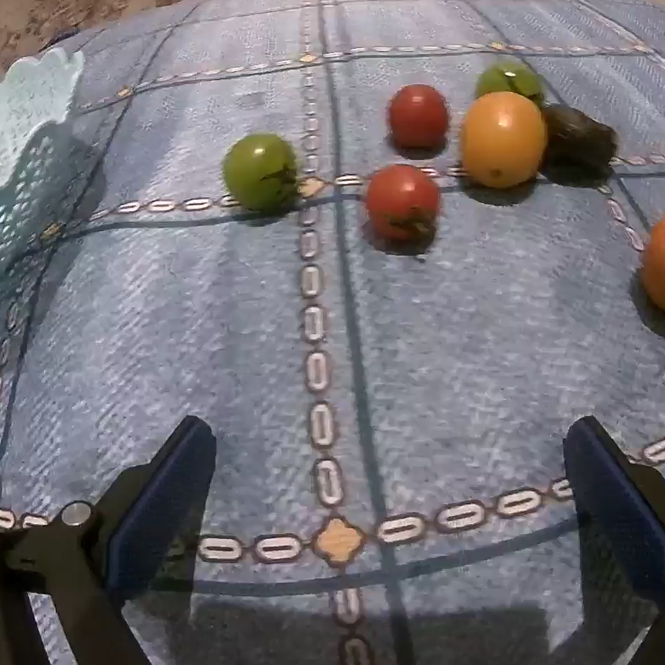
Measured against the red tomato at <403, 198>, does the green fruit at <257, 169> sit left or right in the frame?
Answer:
left
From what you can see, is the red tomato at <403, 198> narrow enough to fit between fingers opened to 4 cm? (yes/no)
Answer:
yes
